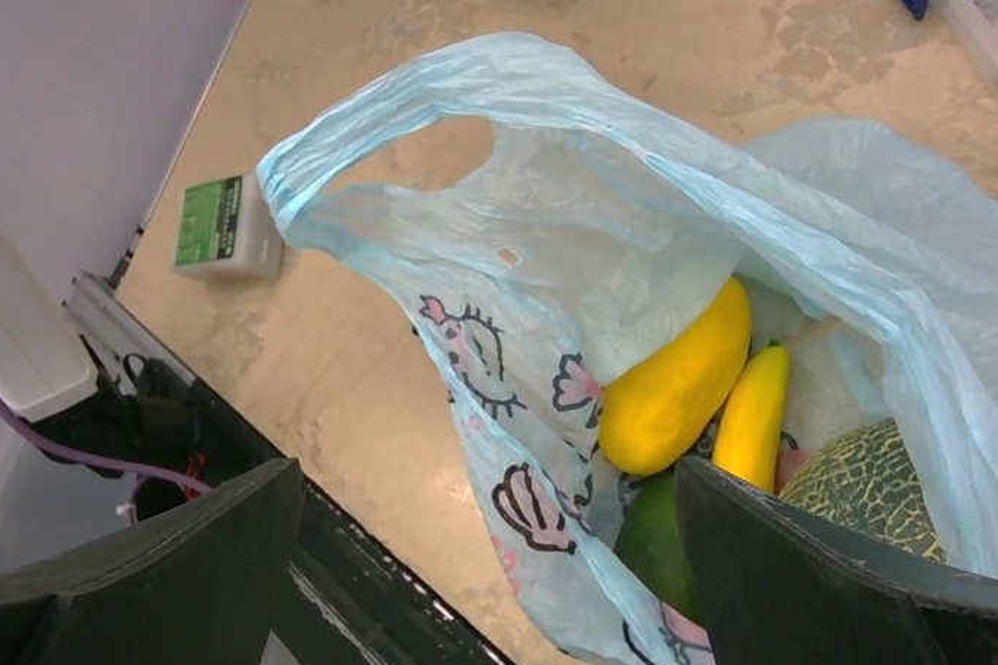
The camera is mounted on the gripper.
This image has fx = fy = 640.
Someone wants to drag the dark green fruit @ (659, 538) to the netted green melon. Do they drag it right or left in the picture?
right

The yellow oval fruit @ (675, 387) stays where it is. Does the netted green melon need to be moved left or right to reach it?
left

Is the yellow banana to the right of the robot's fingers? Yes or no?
yes

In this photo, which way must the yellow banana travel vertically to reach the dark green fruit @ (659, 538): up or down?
down

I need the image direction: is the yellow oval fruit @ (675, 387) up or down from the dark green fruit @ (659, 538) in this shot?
up

